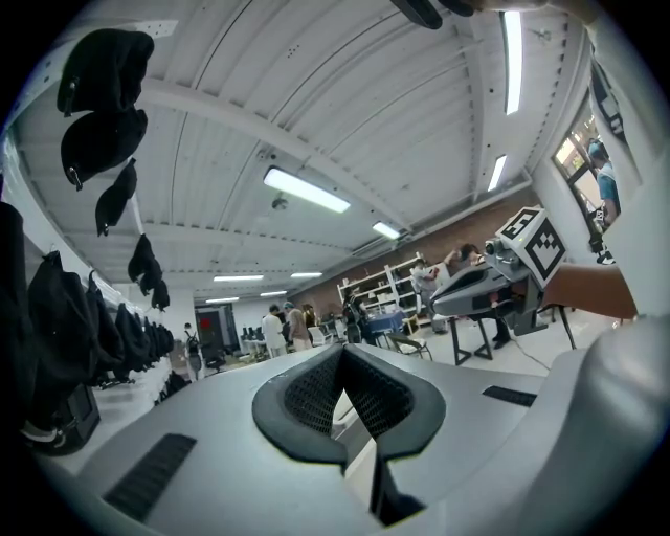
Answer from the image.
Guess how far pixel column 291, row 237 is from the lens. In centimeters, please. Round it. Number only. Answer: 331
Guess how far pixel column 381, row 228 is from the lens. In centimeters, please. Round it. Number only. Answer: 326
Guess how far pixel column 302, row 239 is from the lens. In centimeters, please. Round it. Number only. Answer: 356
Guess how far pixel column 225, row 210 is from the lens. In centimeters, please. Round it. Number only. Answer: 195
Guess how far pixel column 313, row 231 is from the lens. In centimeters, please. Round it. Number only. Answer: 339
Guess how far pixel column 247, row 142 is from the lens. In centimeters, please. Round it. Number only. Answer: 120
